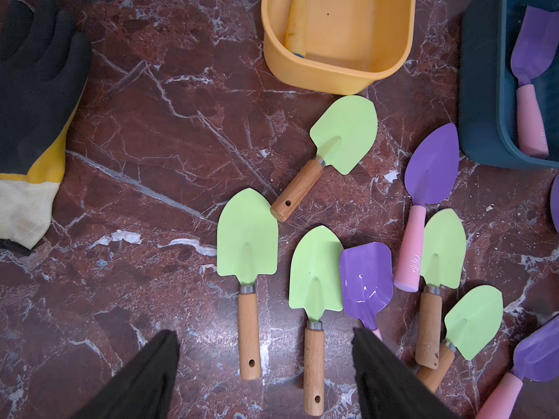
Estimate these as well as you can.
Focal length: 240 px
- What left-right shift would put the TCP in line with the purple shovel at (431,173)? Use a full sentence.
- The left-right offset of the purple shovel at (431,173) with respect to the end effector is 22.7 cm to the right.
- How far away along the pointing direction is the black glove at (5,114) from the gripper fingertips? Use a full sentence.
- Moving straight along its axis, the tool tip reaches the level of the black glove at (5,114) after 17.3 cm.
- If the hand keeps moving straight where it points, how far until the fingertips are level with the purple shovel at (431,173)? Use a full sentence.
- The purple shovel at (431,173) lies ahead of the gripper tips, along the gripper axis, by 24.0 cm.
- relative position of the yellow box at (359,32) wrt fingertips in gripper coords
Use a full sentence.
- Expressed in the hand's own frame, the displacement to the yellow box at (359,32) is 12.7 cm to the right, 14.2 cm up and 31.1 cm forward.
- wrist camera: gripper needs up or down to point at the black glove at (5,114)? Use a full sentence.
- For pointing at the black glove at (5,114), the required shift in the wrist image is up.
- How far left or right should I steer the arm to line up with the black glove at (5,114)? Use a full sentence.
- The side offset from the fingertips to the black glove at (5,114) works out to 24.4 cm to the left.
